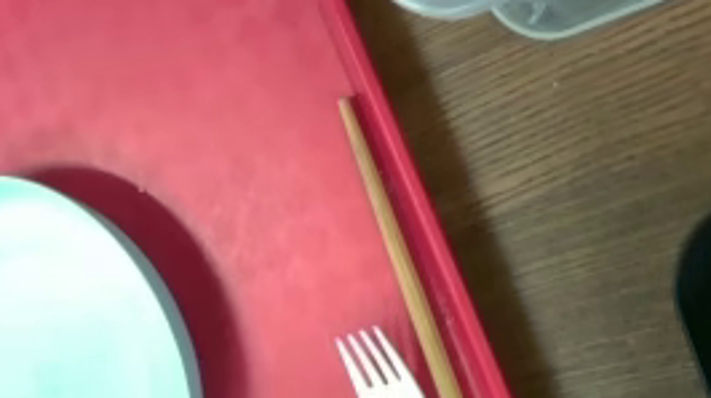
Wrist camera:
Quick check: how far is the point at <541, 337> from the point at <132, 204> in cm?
Looks like 17.5 cm.
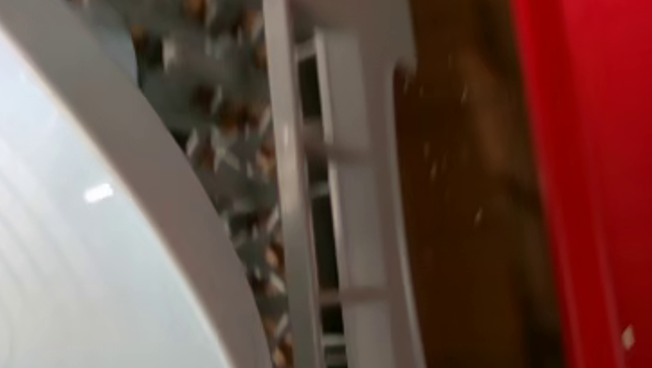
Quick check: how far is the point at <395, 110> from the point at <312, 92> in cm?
Looks like 6.1 cm.
